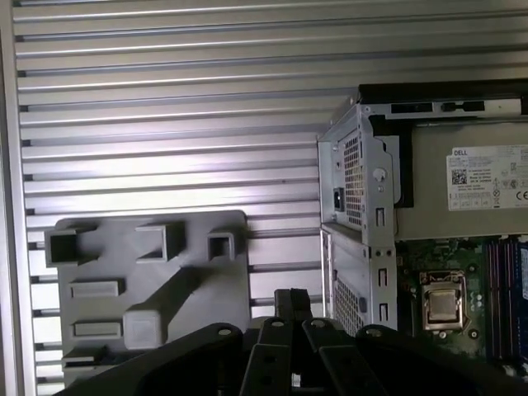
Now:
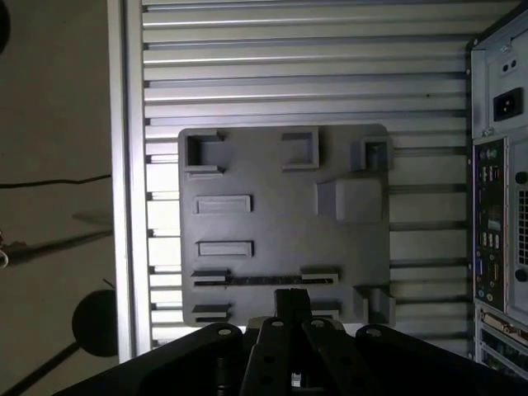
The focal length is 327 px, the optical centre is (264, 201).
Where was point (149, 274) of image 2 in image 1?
[35, 350]
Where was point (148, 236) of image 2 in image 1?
[34, 316]
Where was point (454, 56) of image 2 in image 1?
[306, 145]
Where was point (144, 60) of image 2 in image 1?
[23, 156]
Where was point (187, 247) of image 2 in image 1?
[64, 329]
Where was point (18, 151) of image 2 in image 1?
out of view
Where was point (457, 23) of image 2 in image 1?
[307, 115]
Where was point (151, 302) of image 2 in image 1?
[37, 376]
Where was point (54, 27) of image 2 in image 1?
hidden
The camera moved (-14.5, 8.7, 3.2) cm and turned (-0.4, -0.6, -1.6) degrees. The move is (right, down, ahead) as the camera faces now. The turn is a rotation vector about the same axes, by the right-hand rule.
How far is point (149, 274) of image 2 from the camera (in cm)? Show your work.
Match in image 1: (35, 350)
Lens distortion: small
Corrected for the turn = (35, 350) rotated by (0.4, 0.6, 1.6) degrees = (37, 340)
Disparity in x = 37 - 149 = -112 px
Pixels from centre = 37 - 264 = -227 px
Depth = (focal length · move right - pixels from centre · move ahead) / disparity = (327 · (-14.5) - (-227) · 3.2) / (-112) = (-4741.5 - (-726.4)) / (-112) = -4015.1 / (-112) = 35.8 cm
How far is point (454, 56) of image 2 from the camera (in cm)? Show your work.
Match in image 1: (306, 145)
Lens distortion: small
Corrected for the turn = (306, 145) rotated by (0.4, 0.6, 1.6) degrees = (311, 144)
Disparity in x = 311 - 454 = -143 px
Pixels from centre = 311 - 264 = 47 px
Depth = (focal length · move right - pixels from centre · move ahead) / disparity = (327 · (-14.5) - 47 · 3.2) / (-143) = (-4741.5 - 150.4) / (-143) = -4891.9 / (-143) = 34.2 cm
